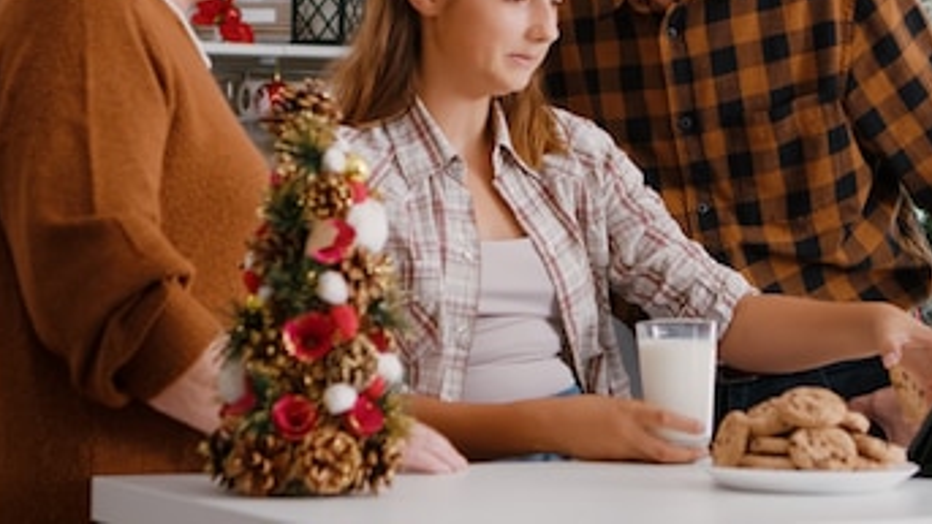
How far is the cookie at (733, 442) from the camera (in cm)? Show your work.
Edges: (736, 411), (726, 467)
Actual size ≈ 4.6 cm
Size in the image = √((736 - 726)² + (467 - 411)²) = 57 px
Focal length ≈ 2400 px
Depth = focal length × actual size / size in the image = 2400 × 4.6 / 57 = 193.7 cm
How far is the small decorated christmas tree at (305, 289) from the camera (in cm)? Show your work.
Edges: (319, 86), (240, 496)
Actual size ≈ 31.9 cm
Size in the image = √((319 - 240)² + (496 - 86)²) = 418 px
Depth = focal length × actual size / size in the image = 2400 × 31.9 / 418 = 183.2 cm
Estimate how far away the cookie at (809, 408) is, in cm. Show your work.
Edges: (778, 409), (848, 405)
Actual size ≈ 5.6 cm
Size in the image = √((848 - 778)² + (409 - 405)²) = 70 px
Depth = focal length × actual size / size in the image = 2400 × 5.6 / 70 = 192.0 cm
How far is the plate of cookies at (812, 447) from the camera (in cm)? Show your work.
Edges: (711, 466), (915, 466)
Actual size ≈ 16.1 cm
Size in the image = 915 - 711 = 204 px
Depth = focal length × actual size / size in the image = 2400 × 16.1 / 204 = 189.4 cm
